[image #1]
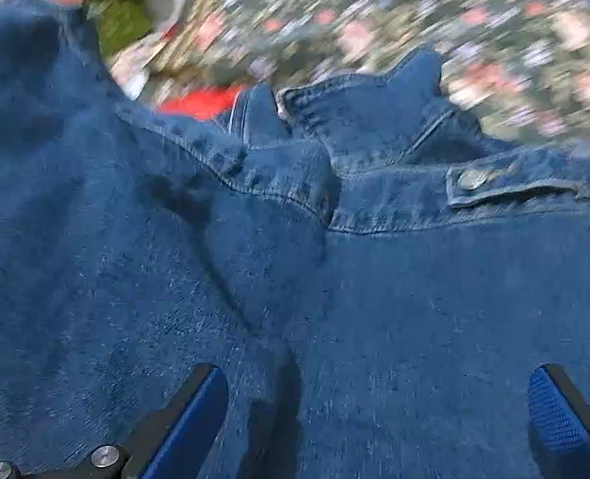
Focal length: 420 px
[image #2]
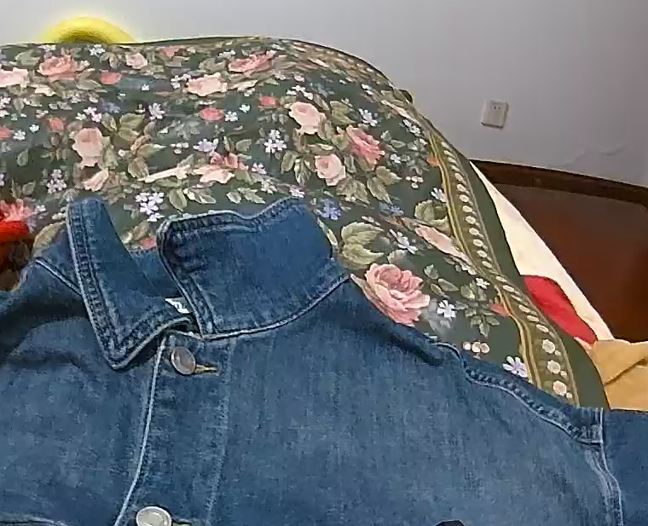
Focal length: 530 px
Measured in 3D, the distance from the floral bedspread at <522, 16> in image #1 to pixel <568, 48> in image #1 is 0.060 m.
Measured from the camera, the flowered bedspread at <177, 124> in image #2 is 0.551 m away.
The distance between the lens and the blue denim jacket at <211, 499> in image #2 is 0.213 m.
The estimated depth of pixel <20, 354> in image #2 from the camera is 0.261 m.
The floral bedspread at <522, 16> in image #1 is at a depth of 0.330 m.
